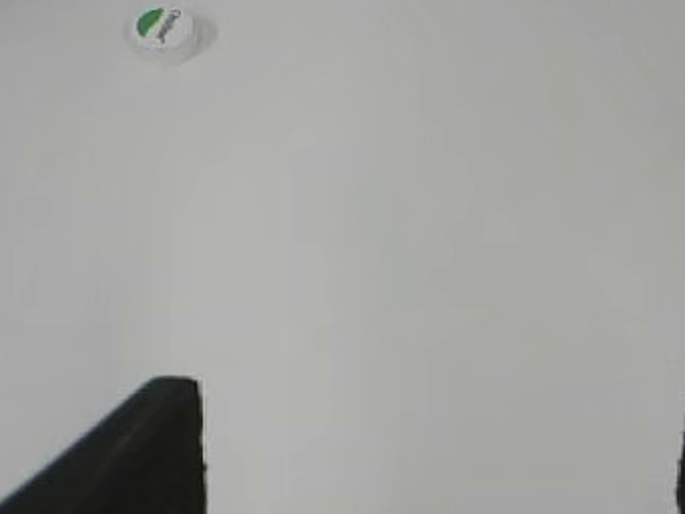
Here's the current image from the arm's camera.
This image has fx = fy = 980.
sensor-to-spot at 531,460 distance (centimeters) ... 32
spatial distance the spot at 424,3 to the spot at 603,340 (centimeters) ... 19
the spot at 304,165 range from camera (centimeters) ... 40
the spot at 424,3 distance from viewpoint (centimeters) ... 45
